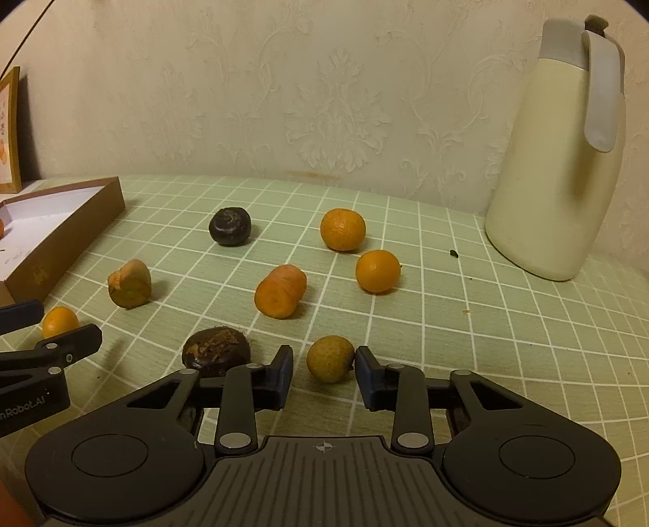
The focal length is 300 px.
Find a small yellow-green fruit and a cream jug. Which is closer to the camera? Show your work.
Small yellow-green fruit: at (329, 358), depth ~ 15.9 cm
Cream jug: at (556, 162), depth ~ 19.6 cm
Compare the depths: 15.9 < 19.6
Answer: small yellow-green fruit
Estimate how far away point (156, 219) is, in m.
0.31
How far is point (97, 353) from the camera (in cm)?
16.8
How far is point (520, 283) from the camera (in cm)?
25.3
